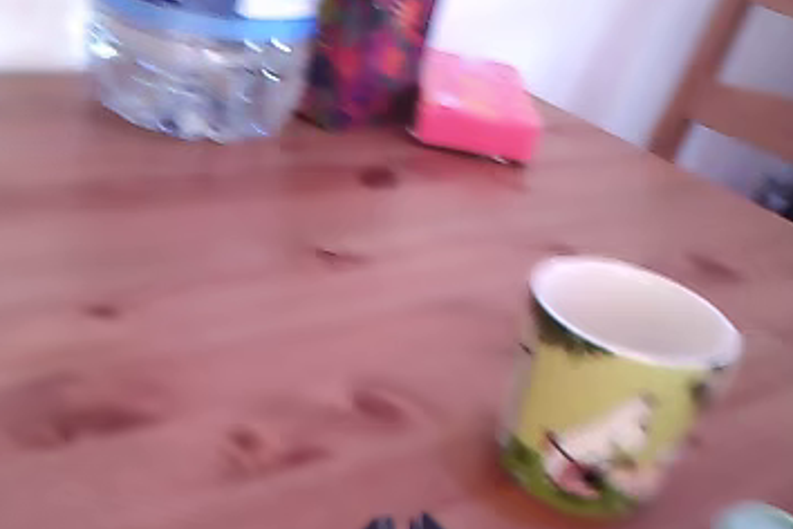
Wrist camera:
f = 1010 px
Looking at the cup @ [628, 355], how wide is it? I need it in cm.
~7.2 cm

What's the real length of the cup @ [628, 355], longest dimension? I need it in cm.
~10.9 cm

Please report the distance between the lens and the cup @ [628, 355]. I need it in cm.
~36.8 cm

